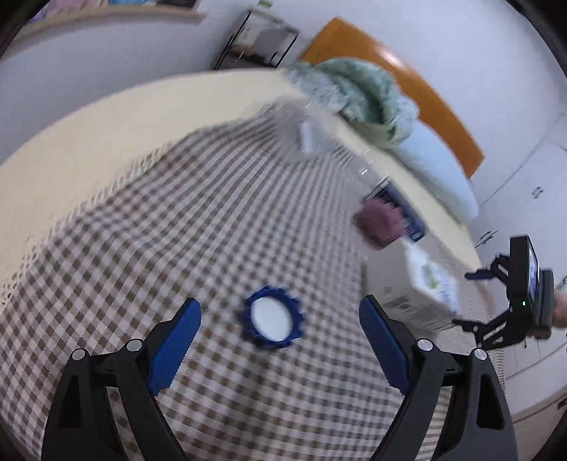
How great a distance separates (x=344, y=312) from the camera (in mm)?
226

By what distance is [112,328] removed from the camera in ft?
0.355

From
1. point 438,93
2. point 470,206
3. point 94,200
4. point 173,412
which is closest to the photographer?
point 173,412

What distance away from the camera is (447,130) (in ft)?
4.471

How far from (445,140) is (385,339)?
2058 millimetres

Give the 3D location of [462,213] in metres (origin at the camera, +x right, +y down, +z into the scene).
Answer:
(1.147, -0.124, 1.095)

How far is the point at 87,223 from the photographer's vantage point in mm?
134

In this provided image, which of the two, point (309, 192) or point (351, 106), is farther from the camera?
point (351, 106)

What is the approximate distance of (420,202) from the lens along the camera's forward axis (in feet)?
2.666

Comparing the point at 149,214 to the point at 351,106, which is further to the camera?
the point at 351,106

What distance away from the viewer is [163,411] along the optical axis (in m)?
0.093

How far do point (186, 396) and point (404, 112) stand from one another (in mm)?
1100

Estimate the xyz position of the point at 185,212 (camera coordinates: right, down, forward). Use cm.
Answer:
(-9.3, -1.8, 19.8)

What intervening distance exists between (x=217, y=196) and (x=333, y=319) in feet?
0.581

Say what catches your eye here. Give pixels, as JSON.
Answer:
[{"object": "cream bed", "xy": [100, 116]}]

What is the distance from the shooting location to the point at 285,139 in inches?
14.36

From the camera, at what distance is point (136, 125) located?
238 mm

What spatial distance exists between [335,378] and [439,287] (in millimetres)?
166
